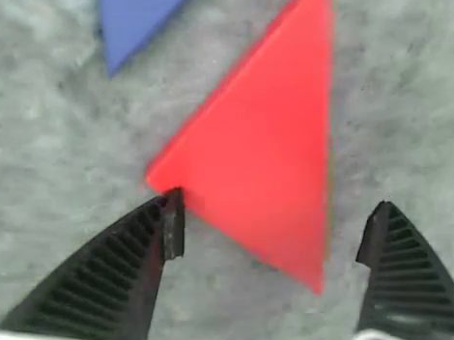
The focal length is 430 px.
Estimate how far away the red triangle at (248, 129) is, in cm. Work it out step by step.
Real span ≈ 3.8 cm
Endpoints: (183, 128), (328, 132)
Apparent span = √((328 − 183)² + (132 − 128)²) = 145 px
Depth = focal length × real span ÷ apparent span = 430 × 3.8 ÷ 145 = 11.3 cm
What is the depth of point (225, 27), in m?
0.106
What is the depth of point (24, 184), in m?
0.119
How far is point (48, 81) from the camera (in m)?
0.106
